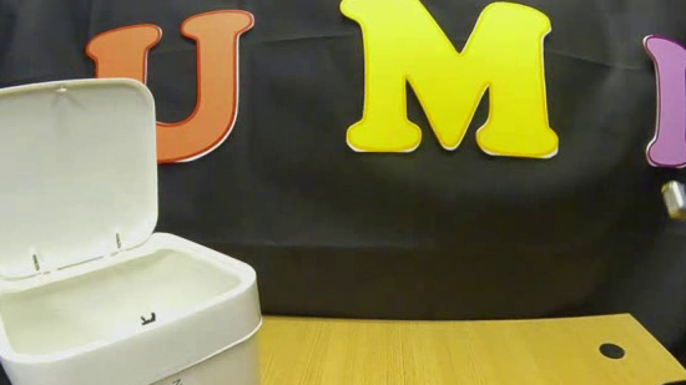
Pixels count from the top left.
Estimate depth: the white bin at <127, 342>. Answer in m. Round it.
Depth: 0.20 m.
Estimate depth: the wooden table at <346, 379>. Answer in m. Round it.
Depth: 0.53 m.
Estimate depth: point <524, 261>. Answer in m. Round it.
Depth: 0.64 m.
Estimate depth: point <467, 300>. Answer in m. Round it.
Depth: 0.66 m.
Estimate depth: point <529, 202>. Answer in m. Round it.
Depth: 0.62 m.
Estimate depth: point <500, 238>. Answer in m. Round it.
Depth: 0.63 m.
